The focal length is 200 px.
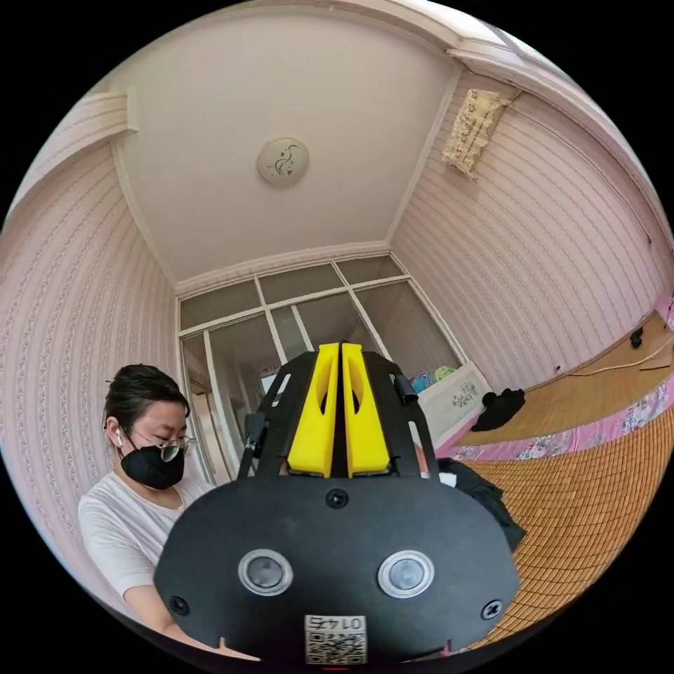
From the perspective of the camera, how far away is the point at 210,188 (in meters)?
1.096

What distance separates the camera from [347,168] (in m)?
1.420

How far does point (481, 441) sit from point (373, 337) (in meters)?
1.411

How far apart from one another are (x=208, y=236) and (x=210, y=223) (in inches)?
5.74

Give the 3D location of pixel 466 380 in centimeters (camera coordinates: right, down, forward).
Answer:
(139.6, 39.2, 187.1)

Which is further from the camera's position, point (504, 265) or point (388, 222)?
point (388, 222)

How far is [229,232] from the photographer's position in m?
1.548

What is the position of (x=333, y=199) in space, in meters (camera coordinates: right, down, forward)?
(-0.047, -1.450, 1.696)

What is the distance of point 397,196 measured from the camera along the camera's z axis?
6.213ft

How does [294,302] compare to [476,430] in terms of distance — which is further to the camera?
[294,302]

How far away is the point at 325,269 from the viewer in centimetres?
230.2

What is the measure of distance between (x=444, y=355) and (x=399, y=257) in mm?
1428

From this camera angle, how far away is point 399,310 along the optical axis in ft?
7.757

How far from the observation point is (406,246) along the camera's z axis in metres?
2.315

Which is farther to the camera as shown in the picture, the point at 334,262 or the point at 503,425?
the point at 334,262

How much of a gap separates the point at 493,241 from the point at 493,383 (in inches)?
57.39

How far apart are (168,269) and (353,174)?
2060 mm

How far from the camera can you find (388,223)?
2.248 m

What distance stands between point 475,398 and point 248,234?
2.850 m

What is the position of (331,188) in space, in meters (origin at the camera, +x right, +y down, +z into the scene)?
(-0.058, -1.493, 1.572)

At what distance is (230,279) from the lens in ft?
6.324
